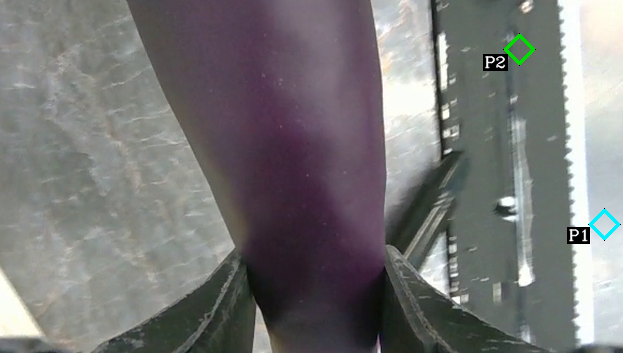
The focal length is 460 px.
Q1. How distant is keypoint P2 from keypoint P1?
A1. 167 millimeters.

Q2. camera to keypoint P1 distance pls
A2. 388 millimeters.

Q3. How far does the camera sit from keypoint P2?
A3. 375 millimeters.

